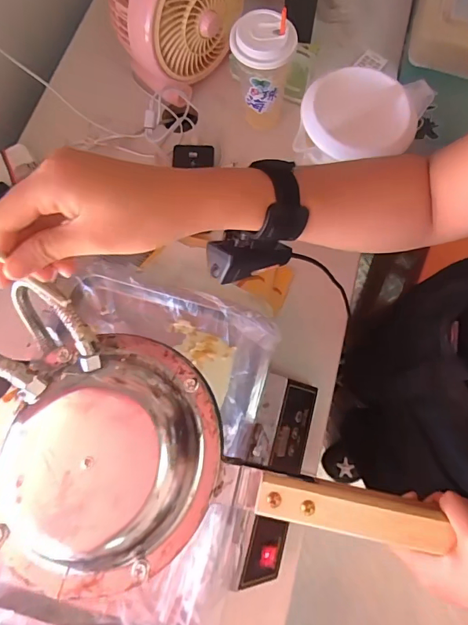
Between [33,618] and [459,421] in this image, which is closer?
[459,421]

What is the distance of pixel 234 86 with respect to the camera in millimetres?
706

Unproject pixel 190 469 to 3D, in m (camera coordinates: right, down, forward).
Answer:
(-0.032, 0.124, 0.386)

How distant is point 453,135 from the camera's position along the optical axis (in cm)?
78.4

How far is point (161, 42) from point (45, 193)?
1.480ft

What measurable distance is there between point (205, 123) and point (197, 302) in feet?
1.095

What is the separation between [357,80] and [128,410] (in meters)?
0.413

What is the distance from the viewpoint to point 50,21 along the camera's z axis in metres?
1.038

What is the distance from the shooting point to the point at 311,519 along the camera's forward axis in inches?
14.53

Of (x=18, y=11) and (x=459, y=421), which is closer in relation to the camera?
(x=459, y=421)

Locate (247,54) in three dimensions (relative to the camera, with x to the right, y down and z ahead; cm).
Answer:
(1.8, -33.8, 50.3)

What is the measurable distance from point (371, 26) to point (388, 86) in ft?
1.259

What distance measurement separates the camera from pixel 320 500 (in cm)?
36.7

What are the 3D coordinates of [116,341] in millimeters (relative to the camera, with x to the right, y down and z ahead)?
(-103, 20, 408)

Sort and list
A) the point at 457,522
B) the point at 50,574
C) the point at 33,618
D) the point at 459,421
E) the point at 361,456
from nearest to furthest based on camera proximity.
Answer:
the point at 457,522 → the point at 50,574 → the point at 459,421 → the point at 33,618 → the point at 361,456

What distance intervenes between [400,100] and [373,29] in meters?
0.393

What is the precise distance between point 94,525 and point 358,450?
43.97 inches

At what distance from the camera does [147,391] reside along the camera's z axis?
39.0 centimetres

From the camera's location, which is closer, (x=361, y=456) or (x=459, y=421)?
(x=459, y=421)

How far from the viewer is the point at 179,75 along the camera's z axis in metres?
0.632

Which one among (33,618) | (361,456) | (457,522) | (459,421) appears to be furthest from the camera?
(361,456)

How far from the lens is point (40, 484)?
0.361 m

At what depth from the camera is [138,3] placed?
524 mm
